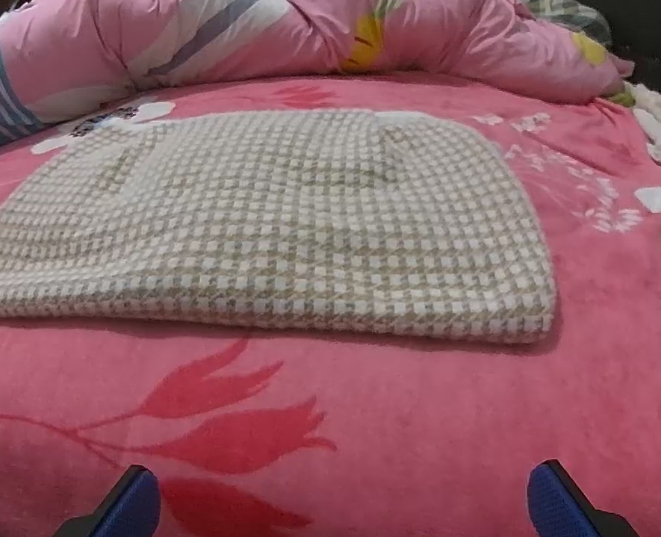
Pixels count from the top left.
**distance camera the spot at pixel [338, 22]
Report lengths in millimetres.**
From where the picture was taken, the spot at pixel [338, 22] is about 744 millimeters away.

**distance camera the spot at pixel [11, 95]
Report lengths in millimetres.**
From where the picture was taken, the spot at pixel [11, 95] is about 638 millimeters away.

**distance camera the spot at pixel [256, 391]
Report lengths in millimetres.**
From where the picture was taken, the spot at pixel [256, 391] is about 239 millimeters away.

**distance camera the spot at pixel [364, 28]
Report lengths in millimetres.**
From where the picture was taken, the spot at pixel [364, 28] is about 753 millimeters away.

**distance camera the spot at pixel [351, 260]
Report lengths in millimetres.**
From where the picture was taken, the spot at pixel [351, 260] is about 293 millimeters away.

